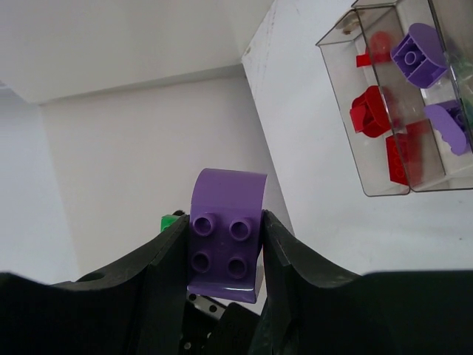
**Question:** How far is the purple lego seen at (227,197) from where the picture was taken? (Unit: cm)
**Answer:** 12.6 cm

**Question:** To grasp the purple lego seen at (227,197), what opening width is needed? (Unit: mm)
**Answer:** 29 mm

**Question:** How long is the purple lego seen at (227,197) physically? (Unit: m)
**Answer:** 0.057 m

